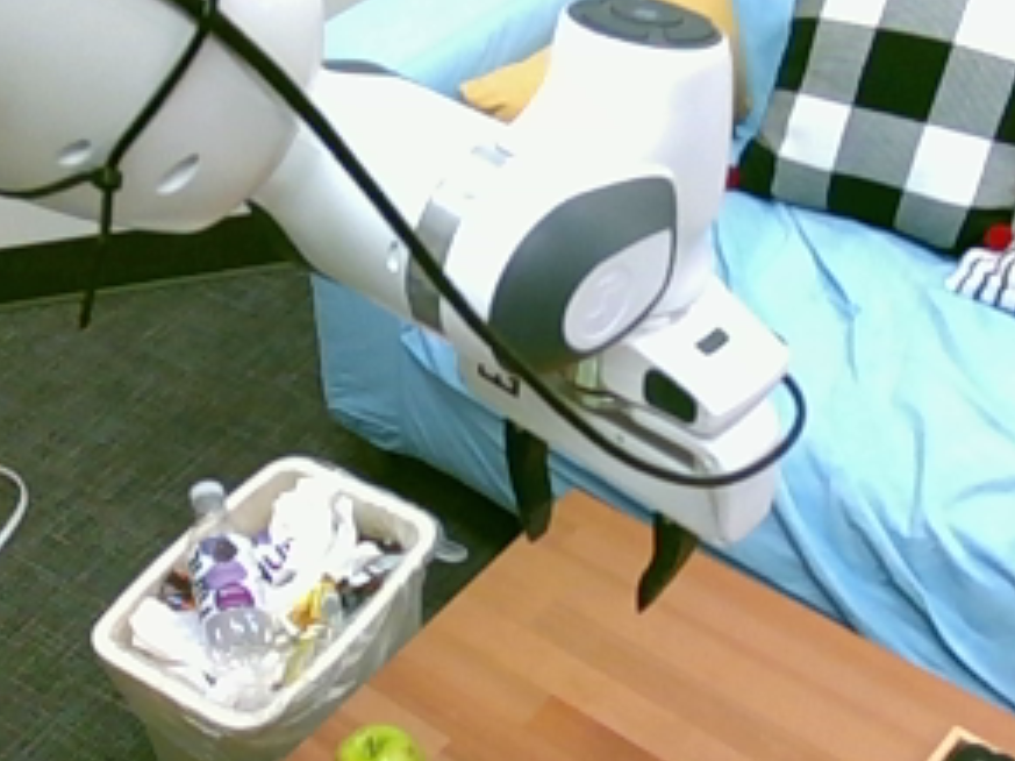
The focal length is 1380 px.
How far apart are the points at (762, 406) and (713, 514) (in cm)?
6.4
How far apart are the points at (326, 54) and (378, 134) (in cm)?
20.9
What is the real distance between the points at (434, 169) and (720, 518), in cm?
24.8
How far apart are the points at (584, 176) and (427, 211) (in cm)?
6.8
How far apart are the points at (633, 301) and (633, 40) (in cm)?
10.9
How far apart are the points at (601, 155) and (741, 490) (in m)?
0.203
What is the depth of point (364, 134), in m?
0.606
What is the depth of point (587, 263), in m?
0.569
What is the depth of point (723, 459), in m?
0.691
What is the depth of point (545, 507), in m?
0.861
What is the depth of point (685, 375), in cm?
67.0
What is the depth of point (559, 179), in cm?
56.9
